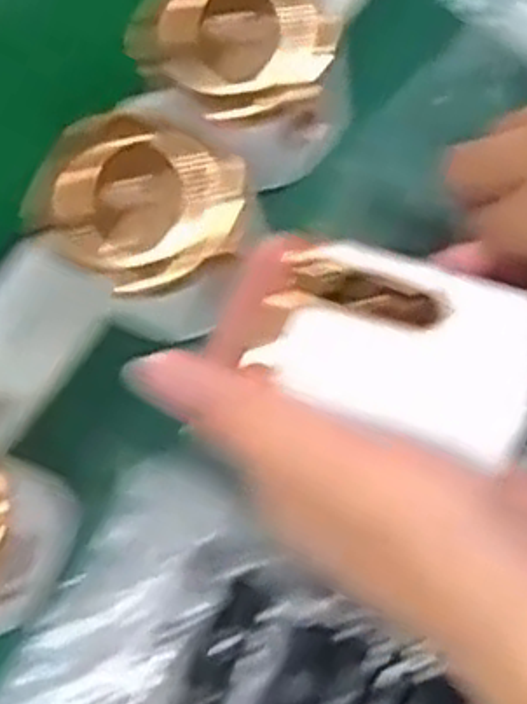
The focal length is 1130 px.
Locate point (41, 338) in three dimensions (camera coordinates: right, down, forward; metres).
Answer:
(-0.079, -0.006, 0.423)

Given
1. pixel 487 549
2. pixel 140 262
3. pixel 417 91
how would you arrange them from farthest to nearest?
pixel 417 91 > pixel 140 262 > pixel 487 549

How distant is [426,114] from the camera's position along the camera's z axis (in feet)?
1.334

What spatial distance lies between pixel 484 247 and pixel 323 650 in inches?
5.08

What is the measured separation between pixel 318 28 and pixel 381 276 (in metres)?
0.111

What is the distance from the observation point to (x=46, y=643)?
14.64 inches

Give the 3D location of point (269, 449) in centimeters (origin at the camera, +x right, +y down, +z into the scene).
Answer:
(0.2, 2.4, 28.9)

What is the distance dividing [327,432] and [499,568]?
55 millimetres

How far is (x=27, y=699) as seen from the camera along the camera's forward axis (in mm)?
365

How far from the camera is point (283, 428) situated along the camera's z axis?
290 mm

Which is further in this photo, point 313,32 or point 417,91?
point 417,91

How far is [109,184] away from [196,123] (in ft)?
0.112

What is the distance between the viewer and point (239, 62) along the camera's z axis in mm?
357

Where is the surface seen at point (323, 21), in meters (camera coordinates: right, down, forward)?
(0.020, -0.110, 0.370)

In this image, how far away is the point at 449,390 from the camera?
29.5 cm

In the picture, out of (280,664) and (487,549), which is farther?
(280,664)

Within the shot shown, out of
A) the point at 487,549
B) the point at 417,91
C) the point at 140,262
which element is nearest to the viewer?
the point at 487,549

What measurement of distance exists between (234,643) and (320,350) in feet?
0.342

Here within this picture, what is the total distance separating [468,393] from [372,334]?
29 millimetres

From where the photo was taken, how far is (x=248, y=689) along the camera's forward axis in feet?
1.144

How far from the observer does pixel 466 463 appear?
293 mm

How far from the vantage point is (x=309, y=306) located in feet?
0.982

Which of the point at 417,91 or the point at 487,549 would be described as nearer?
the point at 487,549
